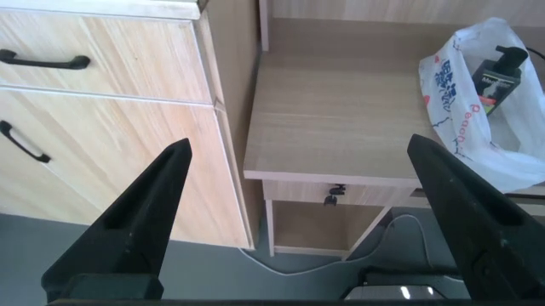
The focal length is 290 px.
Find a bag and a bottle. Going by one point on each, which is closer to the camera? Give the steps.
Bag: pixel (473, 134), depth ≈ 42.3 cm
Bottle: pixel (496, 76), depth ≈ 47.6 cm
Depths: 42.3 < 47.6
Closer to the camera: bag
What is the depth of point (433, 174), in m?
0.110
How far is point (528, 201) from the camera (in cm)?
54.6
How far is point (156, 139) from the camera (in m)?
0.506
